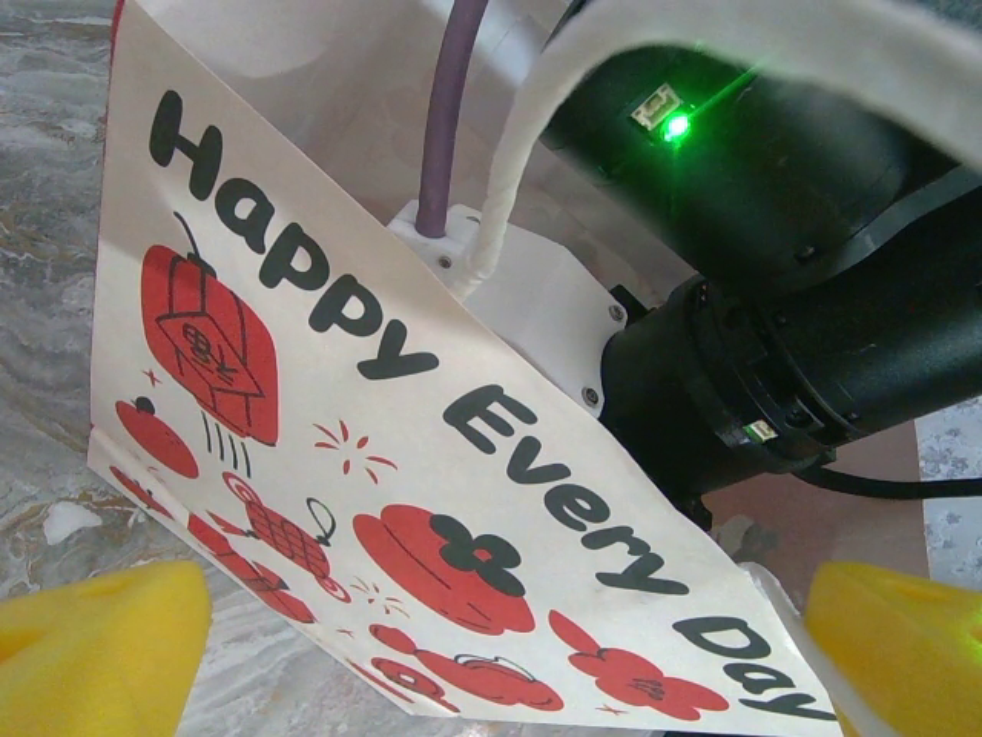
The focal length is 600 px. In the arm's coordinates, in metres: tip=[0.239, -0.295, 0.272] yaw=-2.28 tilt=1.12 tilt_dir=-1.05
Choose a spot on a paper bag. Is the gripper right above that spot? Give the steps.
Paper bag: at (547, 576)
Spot straight below the gripper: (199, 695)
Error right in the image ≈ 0.045 m
Error up in the image ≈ 0.019 m
Image right, in the arm's axes = (cos(yaw), sin(yaw)) = (cos(-2.28), sin(-2.28)) = (-0.651, -0.759)
Image up, in the arm's axes = (-sin(yaw), cos(yaw)) = (0.759, -0.651)
Move = error right * image right + error up * image up = 0.045 * (-0.651, -0.759) + 0.019 * (0.759, -0.651) = (-0.015, -0.047) m
New position = tip + move = (0.239, -0.295) + (-0.015, -0.047) = (0.224, -0.342) m
Length of the move = sqrt((-0.015)^2 + (-0.047)^2) = 0.049 m
Lined up (within 0.02 m)? 0.049 >= 0.02, so no
